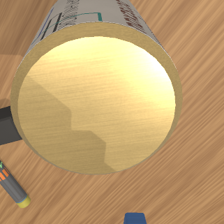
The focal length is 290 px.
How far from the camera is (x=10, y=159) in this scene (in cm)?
26.6

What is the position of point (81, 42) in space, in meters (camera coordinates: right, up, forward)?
(-0.011, 0.025, 0.106)

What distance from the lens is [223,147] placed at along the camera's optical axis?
0.905ft

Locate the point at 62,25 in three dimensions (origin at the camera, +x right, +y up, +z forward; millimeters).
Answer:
(-19, 33, 112)

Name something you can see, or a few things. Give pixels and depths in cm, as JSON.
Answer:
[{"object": "cube", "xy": [2, 126], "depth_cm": 22.1}, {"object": "can", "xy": [96, 86], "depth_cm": 11.5}, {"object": "marker", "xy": [4, 177], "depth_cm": 26.0}]

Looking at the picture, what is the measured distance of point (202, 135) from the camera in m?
0.267

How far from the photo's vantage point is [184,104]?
0.250 m

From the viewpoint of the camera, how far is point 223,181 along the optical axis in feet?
0.975

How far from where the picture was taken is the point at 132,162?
0.136 meters

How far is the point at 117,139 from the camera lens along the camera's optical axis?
0.421 ft

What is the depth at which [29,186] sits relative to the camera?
285 millimetres
